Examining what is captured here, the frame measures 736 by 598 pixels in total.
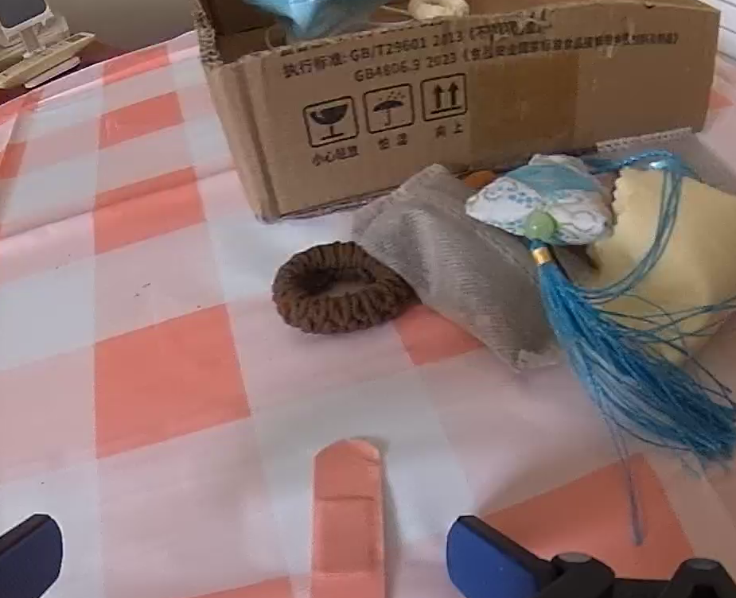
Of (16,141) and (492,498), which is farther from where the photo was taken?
(16,141)

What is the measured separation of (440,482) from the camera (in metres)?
0.167

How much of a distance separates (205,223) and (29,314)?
90 mm

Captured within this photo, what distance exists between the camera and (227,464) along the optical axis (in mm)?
176

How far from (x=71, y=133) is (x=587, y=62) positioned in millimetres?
317

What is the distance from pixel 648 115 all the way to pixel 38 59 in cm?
66.0

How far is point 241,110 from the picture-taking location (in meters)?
0.212

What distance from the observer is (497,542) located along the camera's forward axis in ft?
0.378

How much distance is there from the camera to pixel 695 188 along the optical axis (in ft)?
0.582

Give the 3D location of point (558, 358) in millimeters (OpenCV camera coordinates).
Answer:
(65, 18, 193)

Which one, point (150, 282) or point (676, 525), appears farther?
point (150, 282)

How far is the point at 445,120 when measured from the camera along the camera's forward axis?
243mm

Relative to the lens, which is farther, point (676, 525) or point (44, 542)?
point (676, 525)

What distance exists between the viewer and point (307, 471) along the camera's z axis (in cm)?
17.3

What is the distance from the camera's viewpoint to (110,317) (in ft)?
0.742

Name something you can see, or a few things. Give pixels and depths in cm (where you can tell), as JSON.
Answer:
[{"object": "checked cloth", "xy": [166, 356], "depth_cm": 21.0}, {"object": "yellow cloth", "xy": [691, 261], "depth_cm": 17.0}, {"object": "brown hair tie", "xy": [337, 289]}, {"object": "pink plaster", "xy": [349, 555], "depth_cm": 15.2}, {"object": "blue-white sachet", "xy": [540, 209], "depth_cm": 18.6}]

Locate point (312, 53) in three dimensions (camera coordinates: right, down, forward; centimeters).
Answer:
(-1.7, -9.1, 20.5)

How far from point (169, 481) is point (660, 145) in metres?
0.285
